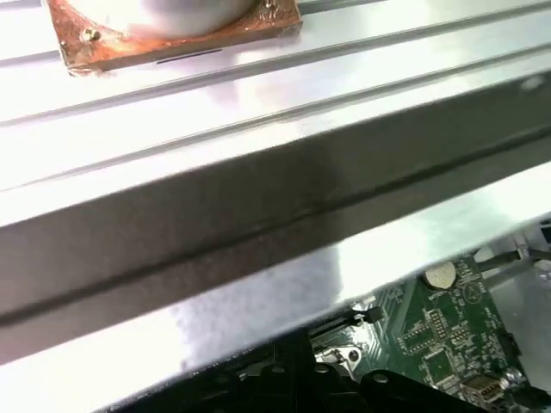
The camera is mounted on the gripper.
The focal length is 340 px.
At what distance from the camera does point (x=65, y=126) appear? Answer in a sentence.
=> Point (x=65, y=126) is at a depth of 202 millimeters.
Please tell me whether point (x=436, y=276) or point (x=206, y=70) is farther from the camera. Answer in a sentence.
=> In terms of distance to the camera, between point (x=436, y=276) and point (x=206, y=70) the larger belongs to point (x=206, y=70).
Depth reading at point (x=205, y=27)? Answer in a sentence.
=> Point (x=205, y=27) appears at a camera distance of 216 millimeters.
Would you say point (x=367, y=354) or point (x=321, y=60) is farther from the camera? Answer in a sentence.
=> Of point (x=367, y=354) and point (x=321, y=60), the camera is farther from point (x=321, y=60).
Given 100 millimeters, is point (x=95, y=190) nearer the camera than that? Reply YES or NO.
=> NO
